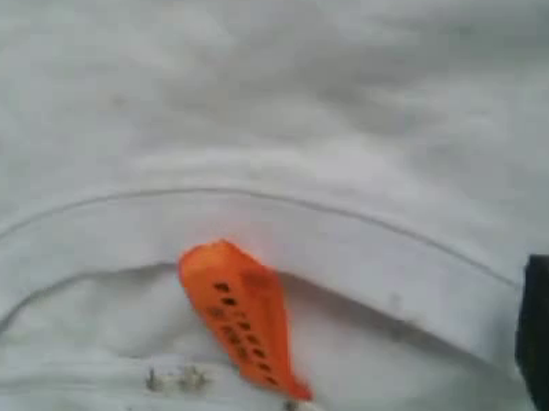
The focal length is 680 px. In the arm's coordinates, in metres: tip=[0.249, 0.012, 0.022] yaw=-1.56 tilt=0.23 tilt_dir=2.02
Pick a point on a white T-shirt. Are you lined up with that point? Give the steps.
White T-shirt: pixel (145, 59)
Spot straight below the gripper: (293, 181)
Error right in the picture: about -0.035 m
Error up in the picture: about 0.027 m
Picture right, in the arm's axes = (cos(yaw), sin(yaw)) = (cos(-1.56), sin(-1.56)) = (0.011, -1.000)
Picture up, in the arm's axes = (-sin(yaw), cos(yaw)) = (1.000, 0.011)
Move = error right * picture right + error up * picture up = -0.035 * (0.011, -1.000) + 0.027 * (1.000, 0.011) = (0.027, 0.035) m
Target = tip + move = (0.249, 0.012) + (0.027, 0.035) = (0.276, 0.047) m
Distance to move = sqrt(0.027^2 + 0.035^2) = 0.044 m
Lined up (within 0.02 m)? 0.044 >= 0.02, so no
